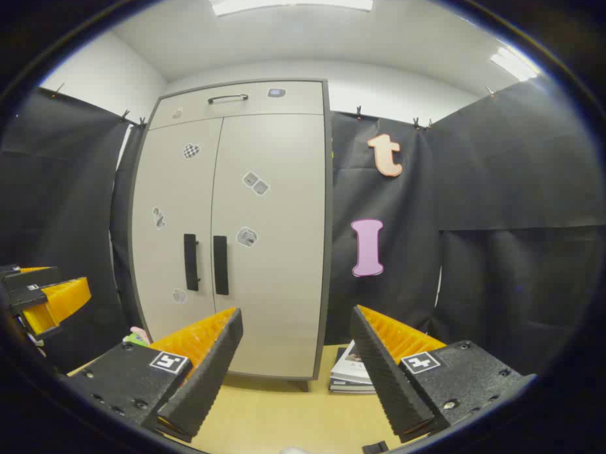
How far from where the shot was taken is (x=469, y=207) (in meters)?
0.793

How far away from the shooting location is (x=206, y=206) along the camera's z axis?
43.9cm

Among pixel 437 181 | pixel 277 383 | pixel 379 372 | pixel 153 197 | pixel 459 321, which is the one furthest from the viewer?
pixel 437 181

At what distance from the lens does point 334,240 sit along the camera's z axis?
3.192 feet

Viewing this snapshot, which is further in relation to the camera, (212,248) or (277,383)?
(277,383)

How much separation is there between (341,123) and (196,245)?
1.035 metres

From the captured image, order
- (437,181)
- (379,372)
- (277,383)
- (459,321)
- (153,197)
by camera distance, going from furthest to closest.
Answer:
(437,181) > (459,321) > (277,383) > (153,197) > (379,372)

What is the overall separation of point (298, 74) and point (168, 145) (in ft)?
3.955

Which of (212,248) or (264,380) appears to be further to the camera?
(264,380)

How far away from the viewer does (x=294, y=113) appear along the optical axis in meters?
0.452

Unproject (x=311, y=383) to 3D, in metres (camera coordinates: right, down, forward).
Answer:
(0.038, 0.612, 0.529)

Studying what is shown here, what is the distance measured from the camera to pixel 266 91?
45.6 centimetres

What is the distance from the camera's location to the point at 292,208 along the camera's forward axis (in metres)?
0.443

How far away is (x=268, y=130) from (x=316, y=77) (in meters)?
0.265

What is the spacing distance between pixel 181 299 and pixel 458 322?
1236 mm

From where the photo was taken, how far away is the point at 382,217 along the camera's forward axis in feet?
3.225

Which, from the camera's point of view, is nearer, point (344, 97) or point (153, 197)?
point (153, 197)

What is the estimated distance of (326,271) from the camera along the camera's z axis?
0.442 m

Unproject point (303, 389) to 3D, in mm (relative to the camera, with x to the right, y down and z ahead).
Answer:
(12, 639, 521)

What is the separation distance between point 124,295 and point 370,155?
65.95 inches

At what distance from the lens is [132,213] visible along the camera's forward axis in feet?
1.379

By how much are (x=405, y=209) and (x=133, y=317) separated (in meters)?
1.730

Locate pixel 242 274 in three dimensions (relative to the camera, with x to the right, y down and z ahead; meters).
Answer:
(-0.133, 0.119, 0.440)
